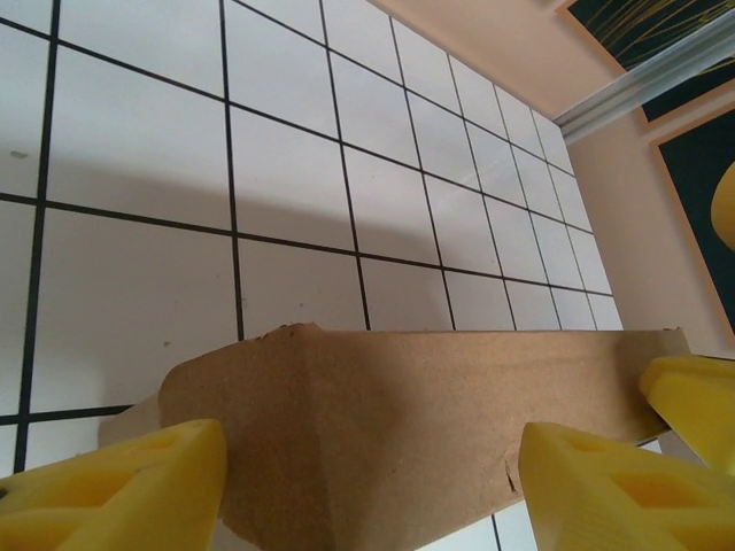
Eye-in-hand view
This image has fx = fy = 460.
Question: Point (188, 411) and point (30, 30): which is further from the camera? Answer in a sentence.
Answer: Point (30, 30) is the more distant one.

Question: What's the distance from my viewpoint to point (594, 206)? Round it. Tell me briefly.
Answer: 77cm.

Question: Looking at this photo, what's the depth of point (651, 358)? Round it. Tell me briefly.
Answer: Around 21cm.

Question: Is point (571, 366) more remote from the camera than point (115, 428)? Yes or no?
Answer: No.

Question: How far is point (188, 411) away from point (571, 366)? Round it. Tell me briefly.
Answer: Estimated: 13cm.

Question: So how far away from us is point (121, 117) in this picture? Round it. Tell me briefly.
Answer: About 26cm.

